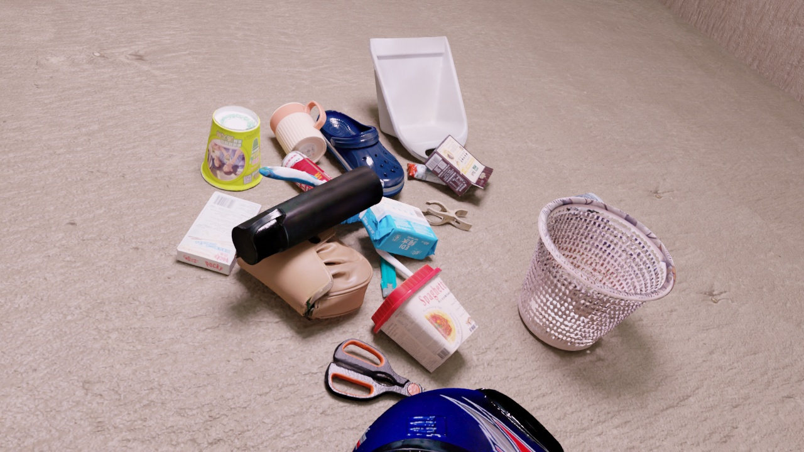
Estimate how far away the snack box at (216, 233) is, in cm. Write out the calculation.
Edge pixels: (233, 196), (200, 267)
Physical size across the line of sight ≈ 12.8 cm
Size in the image = √((233 − 200)² + (267 − 196)²) = 78 px
Focal length ≈ 580 px
Distance = focal length × physical size ÷ size in the image = 580 × 12.8 ÷ 78 = 95.2 cm
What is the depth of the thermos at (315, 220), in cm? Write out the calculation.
Edge pixels: (235, 249), (381, 181)
Physical size across the line of sight ≈ 23.7 cm
Size in the image = √((381 − 235)² + (249 − 181)²) = 161 px
Distance = focal length × physical size ÷ size in the image = 580 × 23.7 ÷ 161 = 85.4 cm
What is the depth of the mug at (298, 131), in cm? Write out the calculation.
Edge pixels: (313, 100), (313, 161)
Physical size across the line of sight ≈ 12.2 cm
Size in the image = 161 − 100 = 61 px
Distance = focal length × physical size ÷ size in the image = 580 × 12.2 ÷ 61 = 116.0 cm
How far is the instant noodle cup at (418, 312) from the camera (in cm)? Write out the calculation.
Edge pixels: (373, 331), (440, 269)
Physical size across the line of sight ≈ 13.8 cm
Size in the image = √((440 − 373)² + (331 − 269)²) = 91 px
Distance = focal length × physical size ÷ size in the image = 580 × 13.8 ÷ 91 = 88.0 cm
